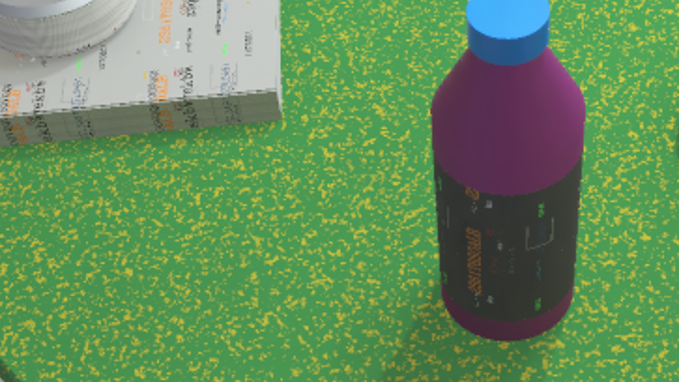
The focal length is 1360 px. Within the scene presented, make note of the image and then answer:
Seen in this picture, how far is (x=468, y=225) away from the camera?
545mm

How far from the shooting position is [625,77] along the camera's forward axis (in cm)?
69.6

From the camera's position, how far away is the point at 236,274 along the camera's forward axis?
0.637m

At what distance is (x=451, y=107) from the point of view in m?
0.516

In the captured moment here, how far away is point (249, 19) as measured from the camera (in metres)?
0.720

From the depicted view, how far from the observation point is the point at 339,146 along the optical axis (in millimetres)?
684

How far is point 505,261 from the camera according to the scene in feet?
1.817

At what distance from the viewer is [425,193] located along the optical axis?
65.8 cm

